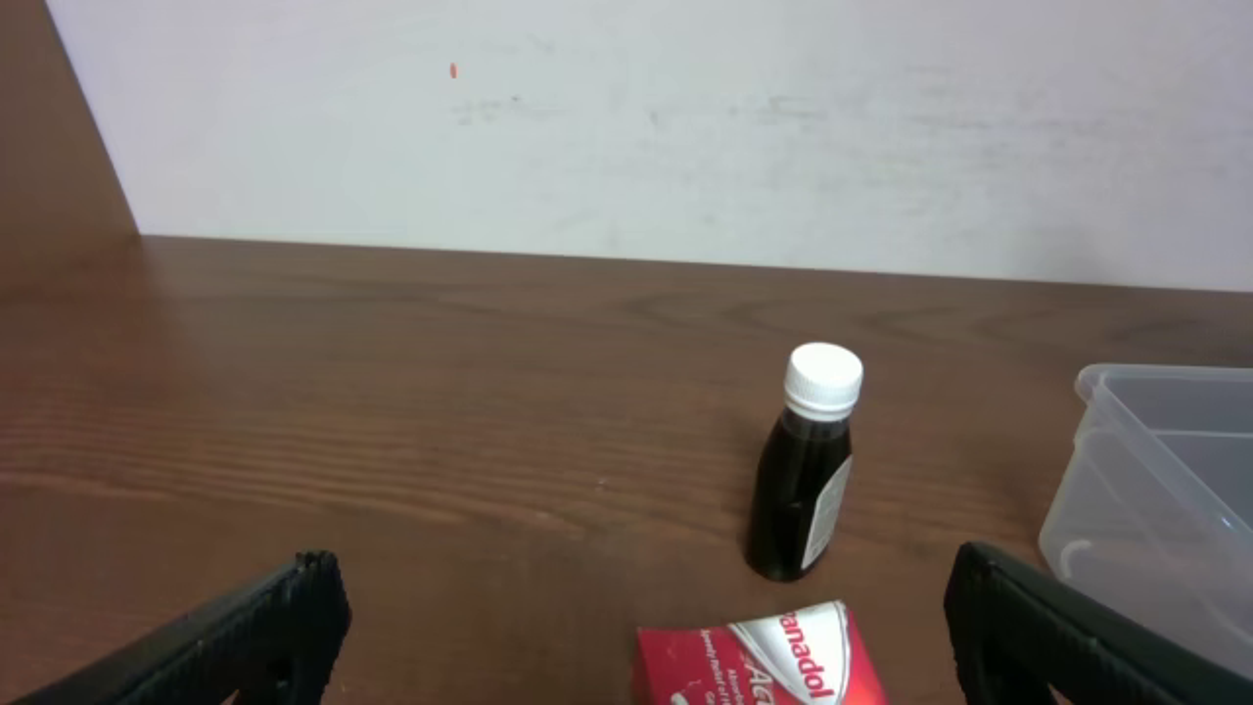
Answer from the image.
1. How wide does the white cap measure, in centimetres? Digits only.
2.9
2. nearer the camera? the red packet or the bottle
red packet
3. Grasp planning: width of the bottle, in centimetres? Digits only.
3.8
